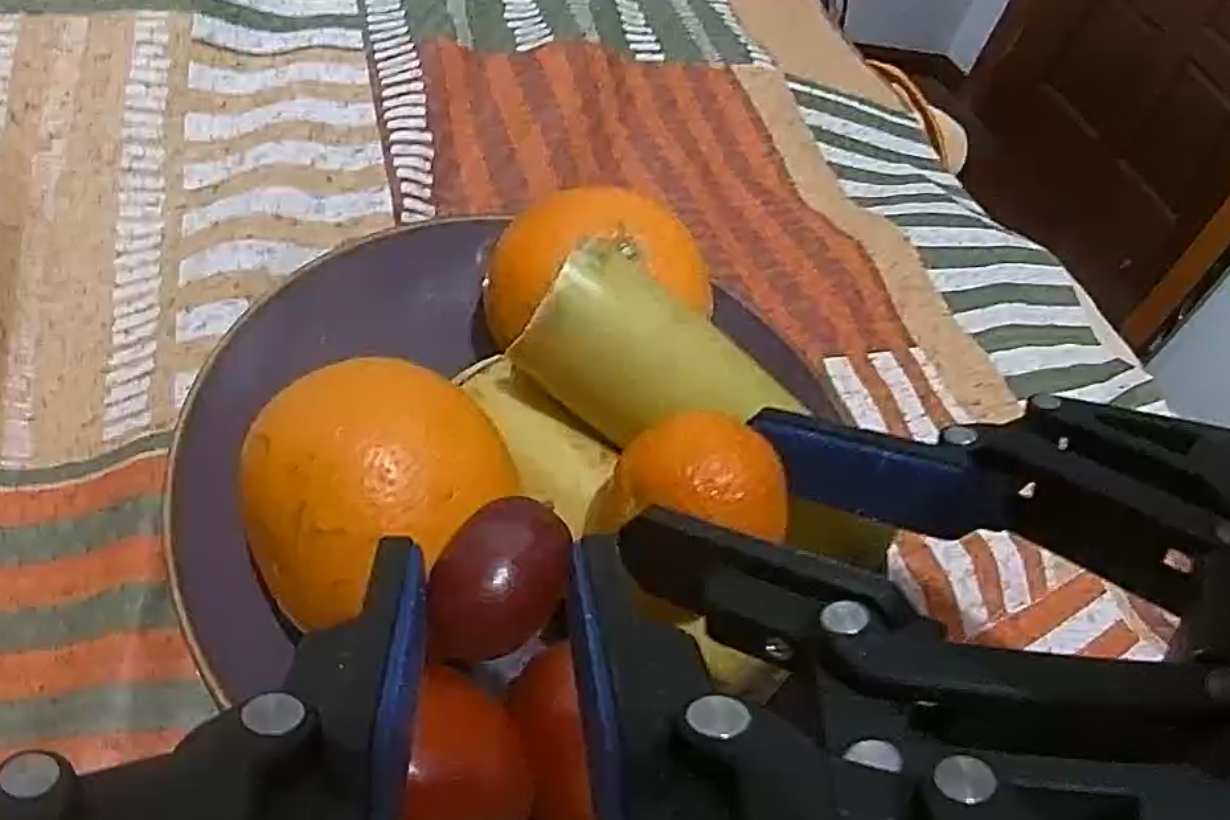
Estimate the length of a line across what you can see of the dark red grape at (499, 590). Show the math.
Real size ~ 2.4 cm
Endpoints: (499, 499), (499, 655)
Size in pixels = 655 - 499 = 156 px
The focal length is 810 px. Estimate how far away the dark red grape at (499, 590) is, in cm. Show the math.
Distance from the camera = focal length * real size / size in pixels = 810 * 2.4 / 156 = 12.5 cm
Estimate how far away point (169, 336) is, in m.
0.23
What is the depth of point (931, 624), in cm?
10.5
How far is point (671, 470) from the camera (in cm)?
15.0
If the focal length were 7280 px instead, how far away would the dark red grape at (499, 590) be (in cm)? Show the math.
Distance from the camera = focal length * real size / size in pixels = 7280 * 2.4 / 156 = 112.0 cm
